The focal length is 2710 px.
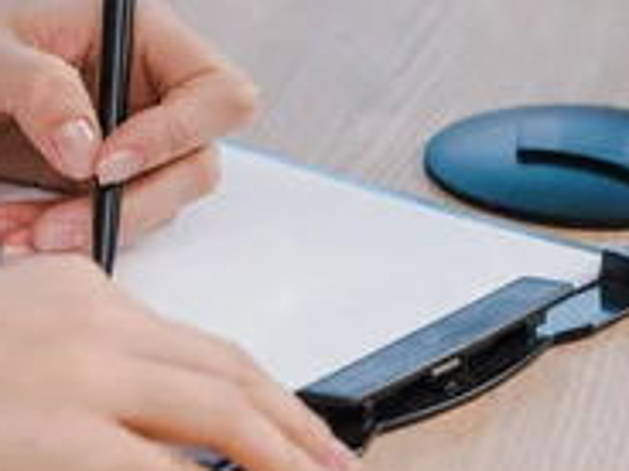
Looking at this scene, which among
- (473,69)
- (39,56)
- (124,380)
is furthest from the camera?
(473,69)

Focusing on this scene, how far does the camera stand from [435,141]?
1.21 meters

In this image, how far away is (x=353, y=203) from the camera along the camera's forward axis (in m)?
1.11

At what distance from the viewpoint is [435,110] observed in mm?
1252

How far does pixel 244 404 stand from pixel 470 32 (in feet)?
1.63

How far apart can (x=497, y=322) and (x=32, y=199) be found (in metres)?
0.22

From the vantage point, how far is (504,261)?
1.06 metres

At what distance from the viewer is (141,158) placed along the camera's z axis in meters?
1.06

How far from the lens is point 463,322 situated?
39.3 inches

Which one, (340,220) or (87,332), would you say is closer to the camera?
(87,332)

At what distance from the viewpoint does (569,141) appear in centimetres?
120

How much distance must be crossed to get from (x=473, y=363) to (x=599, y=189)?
20 centimetres

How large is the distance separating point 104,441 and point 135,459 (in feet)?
0.04

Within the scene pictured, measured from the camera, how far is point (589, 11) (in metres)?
1.38

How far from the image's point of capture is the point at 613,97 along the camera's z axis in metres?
1.28

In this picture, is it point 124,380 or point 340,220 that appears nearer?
point 124,380

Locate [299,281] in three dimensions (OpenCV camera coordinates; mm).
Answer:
(-6, 18, 1032)

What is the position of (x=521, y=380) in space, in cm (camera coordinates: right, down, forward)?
(7, 5, 99)

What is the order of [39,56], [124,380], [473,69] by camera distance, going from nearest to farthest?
[124,380] < [39,56] < [473,69]

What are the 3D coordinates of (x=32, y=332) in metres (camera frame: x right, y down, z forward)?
(-0.09, 0.03, 0.88)

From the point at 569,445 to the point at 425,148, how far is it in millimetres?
286

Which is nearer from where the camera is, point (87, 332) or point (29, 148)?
point (87, 332)
